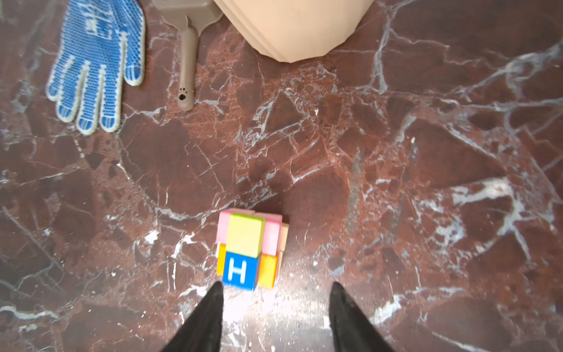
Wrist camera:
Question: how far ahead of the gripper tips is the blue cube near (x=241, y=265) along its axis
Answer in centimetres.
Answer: It's 6.2 centimetres.

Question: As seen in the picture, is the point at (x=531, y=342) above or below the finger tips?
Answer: In the picture, the point at (x=531, y=342) is below the finger tips.

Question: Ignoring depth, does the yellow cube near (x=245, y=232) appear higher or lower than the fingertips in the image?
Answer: The yellow cube near (x=245, y=232) is higher in the image.

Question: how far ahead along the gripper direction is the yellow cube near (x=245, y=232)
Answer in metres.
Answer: The yellow cube near (x=245, y=232): 0.073 metres.

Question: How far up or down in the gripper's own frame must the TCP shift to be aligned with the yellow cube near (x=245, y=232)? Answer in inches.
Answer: You'd move 1.2 inches down.

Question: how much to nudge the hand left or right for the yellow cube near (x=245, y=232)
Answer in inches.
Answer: Looks like 0.9 inches to the left.

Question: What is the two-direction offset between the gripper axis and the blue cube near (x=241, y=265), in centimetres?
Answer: Shift 2.7 centimetres to the left and 5.6 centimetres down.

